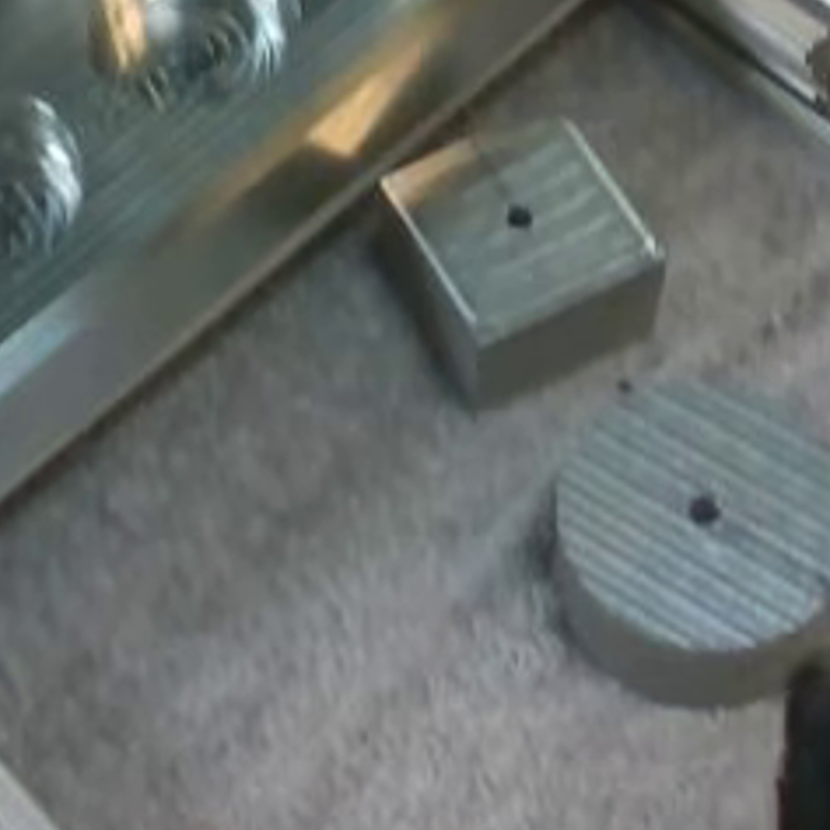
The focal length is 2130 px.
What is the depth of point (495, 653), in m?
0.379
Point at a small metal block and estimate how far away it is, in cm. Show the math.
Location: (527, 267)
Edges: (466, 140), (579, 366)
Size in the image = sqrt((579 - 466)^2 + (366 - 140)^2) = 253 px
Physical size ≈ 4.7 cm
Distance from the camera = focal length * physical size / size in the image = 2130 * 4.7 / 253 = 39.6 cm
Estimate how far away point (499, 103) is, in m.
0.441
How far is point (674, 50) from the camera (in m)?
0.444
